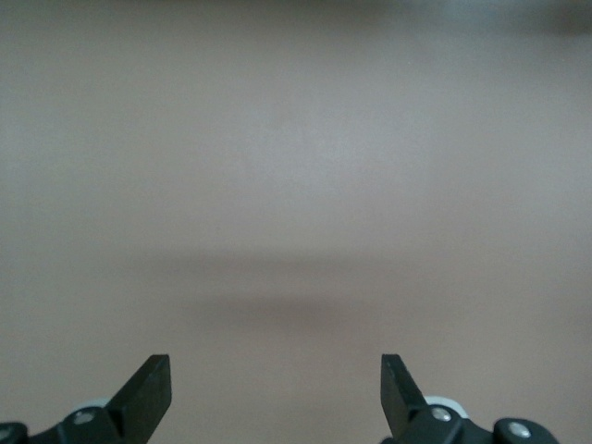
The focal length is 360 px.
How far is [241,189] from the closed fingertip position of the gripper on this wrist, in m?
0.393

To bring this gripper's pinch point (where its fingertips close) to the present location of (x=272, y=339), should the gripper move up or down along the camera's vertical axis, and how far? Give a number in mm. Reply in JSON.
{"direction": "down", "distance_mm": 115}

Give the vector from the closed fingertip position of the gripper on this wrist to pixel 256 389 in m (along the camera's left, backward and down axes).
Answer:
(0.056, -0.400, 0.197)

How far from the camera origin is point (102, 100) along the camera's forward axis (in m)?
0.514

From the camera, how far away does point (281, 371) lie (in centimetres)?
56.2

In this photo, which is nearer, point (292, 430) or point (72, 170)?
point (72, 170)

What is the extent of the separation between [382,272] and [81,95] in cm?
51.3

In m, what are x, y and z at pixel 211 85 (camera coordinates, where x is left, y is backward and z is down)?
(0.126, -0.514, -0.202)

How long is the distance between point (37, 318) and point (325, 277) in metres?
0.447

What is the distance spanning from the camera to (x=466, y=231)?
0.541m

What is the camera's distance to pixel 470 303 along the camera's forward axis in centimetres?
55.2

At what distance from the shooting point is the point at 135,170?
52.6 centimetres

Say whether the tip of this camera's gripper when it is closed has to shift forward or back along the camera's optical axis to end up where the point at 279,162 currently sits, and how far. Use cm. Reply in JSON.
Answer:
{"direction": "forward", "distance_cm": 36.4}

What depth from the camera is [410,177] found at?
532mm

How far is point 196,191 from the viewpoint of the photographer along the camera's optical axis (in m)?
0.531

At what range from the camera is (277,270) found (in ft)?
1.792

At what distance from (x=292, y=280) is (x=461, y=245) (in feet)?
0.859

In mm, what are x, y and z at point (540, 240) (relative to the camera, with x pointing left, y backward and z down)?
(-369, -543, 21)

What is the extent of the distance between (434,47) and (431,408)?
1.744 ft

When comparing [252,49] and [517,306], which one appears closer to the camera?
[252,49]

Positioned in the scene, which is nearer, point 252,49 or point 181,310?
point 252,49

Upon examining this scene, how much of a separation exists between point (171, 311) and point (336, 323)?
254 millimetres

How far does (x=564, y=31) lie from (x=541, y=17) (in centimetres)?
4.0

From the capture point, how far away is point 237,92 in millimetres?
515

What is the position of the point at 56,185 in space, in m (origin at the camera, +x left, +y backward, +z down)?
(0.358, -0.526, -0.060)
